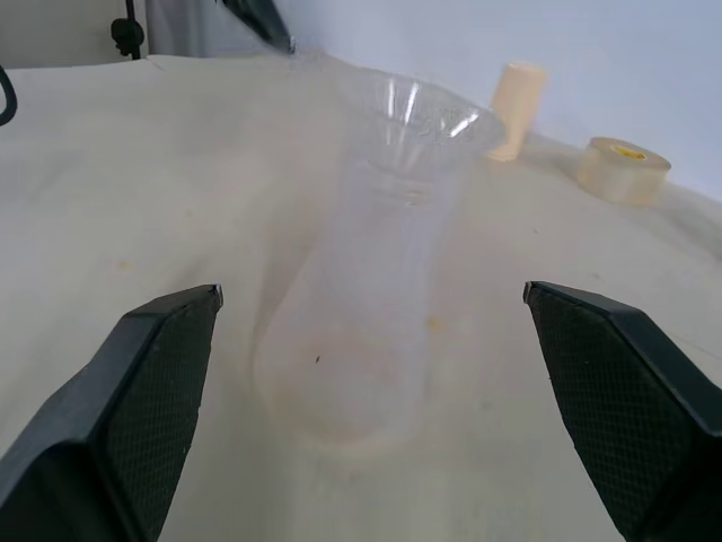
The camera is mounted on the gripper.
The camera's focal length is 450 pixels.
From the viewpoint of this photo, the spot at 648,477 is 0.06 m away.
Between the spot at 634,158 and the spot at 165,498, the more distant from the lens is the spot at 634,158.
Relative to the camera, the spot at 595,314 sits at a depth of 0.08 m.
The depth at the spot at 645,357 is 0.07 m.
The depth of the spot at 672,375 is 0.06 m.
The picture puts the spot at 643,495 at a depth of 0.06 m.
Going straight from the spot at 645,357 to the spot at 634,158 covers 0.59 m.
